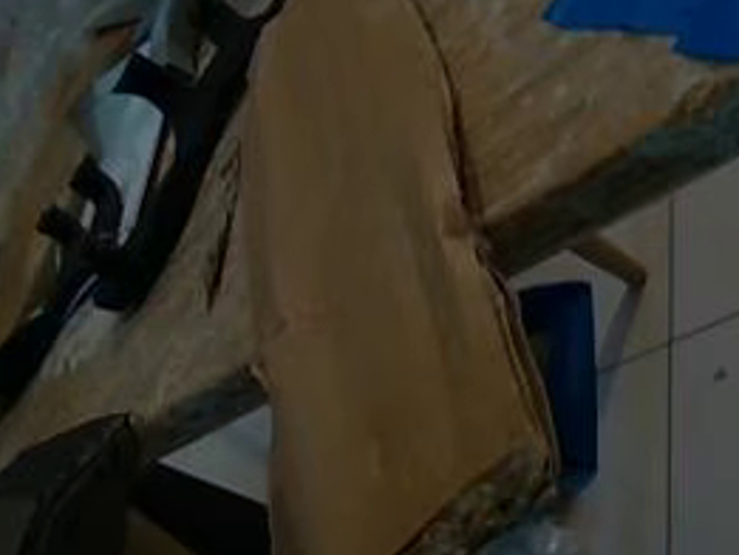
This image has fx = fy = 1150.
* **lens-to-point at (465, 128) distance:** 171 millimetres
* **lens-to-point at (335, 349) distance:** 151 millimetres
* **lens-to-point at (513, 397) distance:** 113 millimetres
